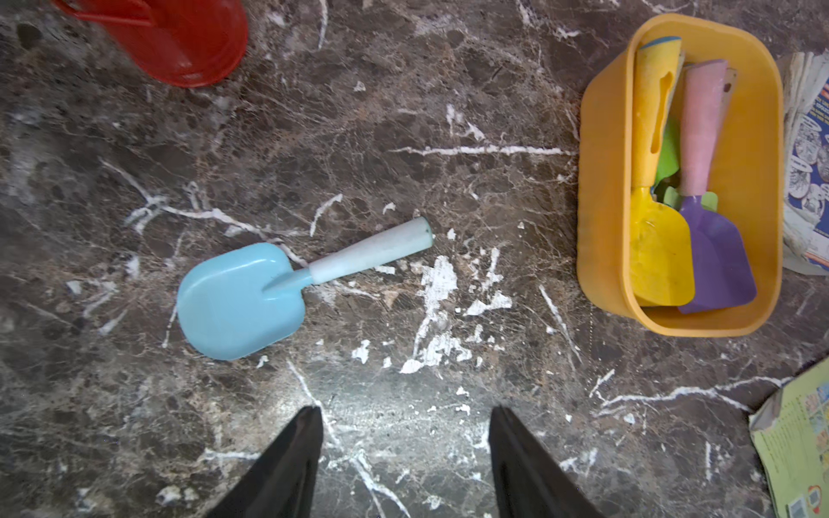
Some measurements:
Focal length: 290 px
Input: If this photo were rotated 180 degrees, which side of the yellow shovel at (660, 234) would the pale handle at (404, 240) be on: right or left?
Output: Right.
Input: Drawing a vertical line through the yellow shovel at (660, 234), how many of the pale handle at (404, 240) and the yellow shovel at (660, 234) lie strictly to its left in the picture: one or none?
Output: One.
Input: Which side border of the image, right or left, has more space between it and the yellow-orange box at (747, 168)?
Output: Left.
